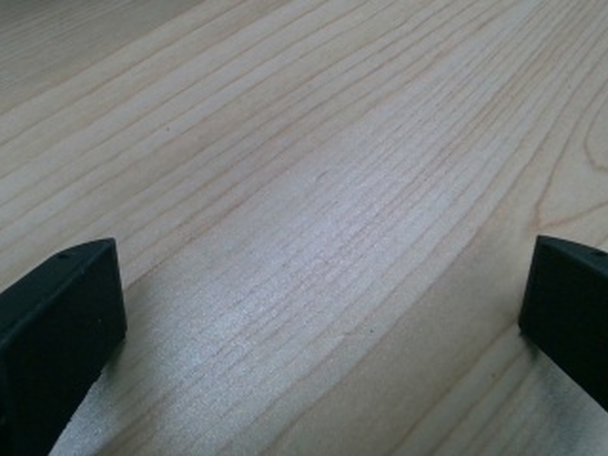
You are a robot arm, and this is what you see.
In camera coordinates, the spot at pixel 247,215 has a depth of 0.121 m.
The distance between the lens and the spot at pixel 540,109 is 0.148 m.
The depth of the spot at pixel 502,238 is 0.122 m.
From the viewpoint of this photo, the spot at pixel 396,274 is 0.116 m away.
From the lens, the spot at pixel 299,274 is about 0.114 m away.
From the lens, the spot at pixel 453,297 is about 0.114 m away.
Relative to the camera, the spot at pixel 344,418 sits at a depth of 0.098 m.
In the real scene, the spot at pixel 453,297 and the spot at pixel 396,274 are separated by 0.016 m, point to point.
